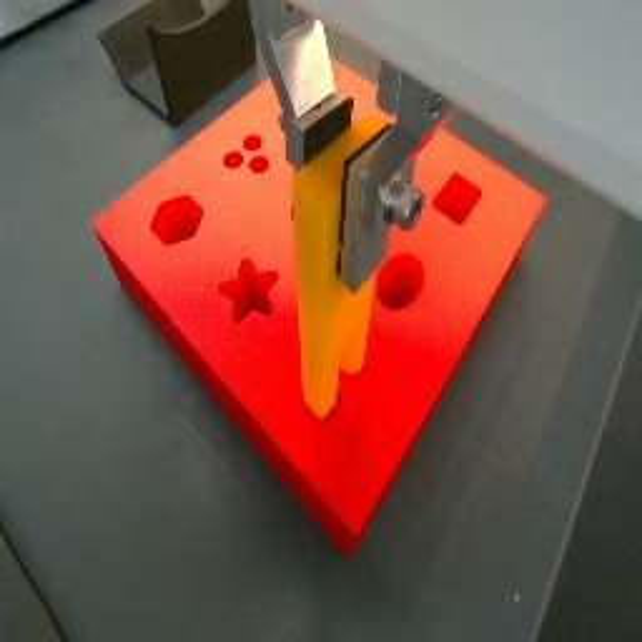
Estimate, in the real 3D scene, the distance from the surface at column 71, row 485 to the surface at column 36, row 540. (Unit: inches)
1.1 inches
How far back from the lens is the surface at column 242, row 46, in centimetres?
41.1 centimetres
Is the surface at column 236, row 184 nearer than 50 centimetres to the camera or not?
yes
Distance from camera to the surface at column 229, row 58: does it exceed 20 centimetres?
yes
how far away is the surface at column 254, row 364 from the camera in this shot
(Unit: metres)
0.224 metres
